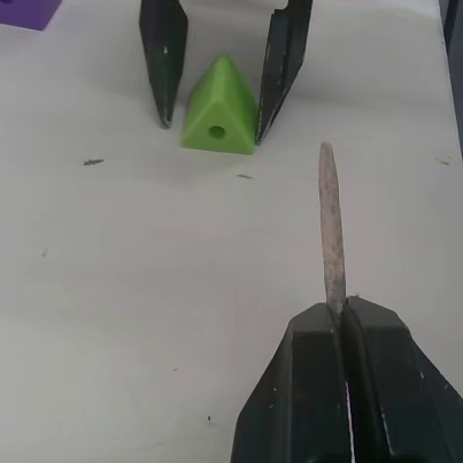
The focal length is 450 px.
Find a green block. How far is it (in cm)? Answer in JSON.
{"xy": [220, 123], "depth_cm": 18.5}
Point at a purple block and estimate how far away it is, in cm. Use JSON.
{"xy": [25, 16], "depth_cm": 21.4}
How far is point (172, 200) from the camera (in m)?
0.18
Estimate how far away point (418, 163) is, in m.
0.21
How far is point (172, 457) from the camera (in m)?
0.13
